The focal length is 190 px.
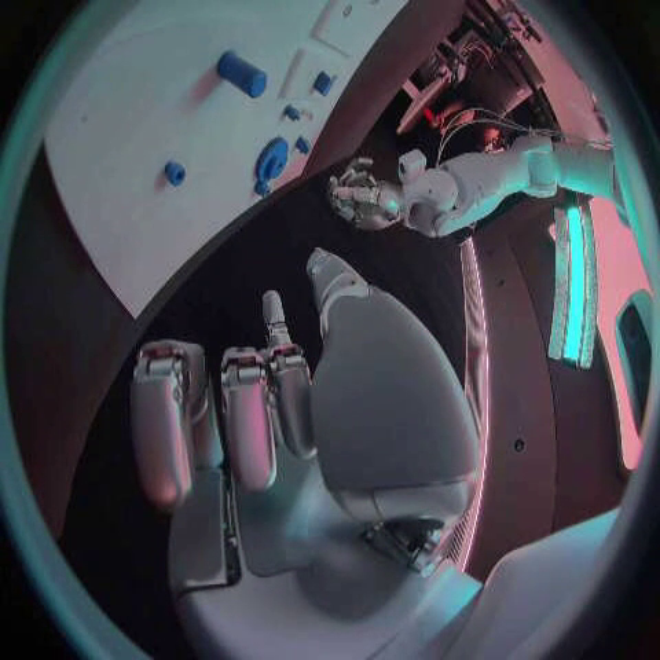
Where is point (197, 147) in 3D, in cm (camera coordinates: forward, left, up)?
(11.0, 11.2, 12.7)

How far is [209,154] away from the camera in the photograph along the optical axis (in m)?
0.129

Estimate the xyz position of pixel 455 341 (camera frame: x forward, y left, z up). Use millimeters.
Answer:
(1486, -1220, -93)

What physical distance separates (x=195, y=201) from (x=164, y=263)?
0.070 meters

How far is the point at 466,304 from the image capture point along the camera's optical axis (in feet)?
5.813

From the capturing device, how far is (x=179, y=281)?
23.6 cm

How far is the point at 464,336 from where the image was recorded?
1.655 m

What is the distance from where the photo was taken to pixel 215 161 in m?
0.142

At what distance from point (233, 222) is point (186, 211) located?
0.430ft

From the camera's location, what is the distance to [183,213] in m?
0.150

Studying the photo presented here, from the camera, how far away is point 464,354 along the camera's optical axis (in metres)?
1.602

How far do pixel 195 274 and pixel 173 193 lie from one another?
16.0 cm

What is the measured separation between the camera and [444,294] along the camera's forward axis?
1457 mm

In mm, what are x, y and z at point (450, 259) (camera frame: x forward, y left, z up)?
(1700, -1360, 610)

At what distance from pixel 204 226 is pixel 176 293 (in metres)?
0.106

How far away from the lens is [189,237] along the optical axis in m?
0.184
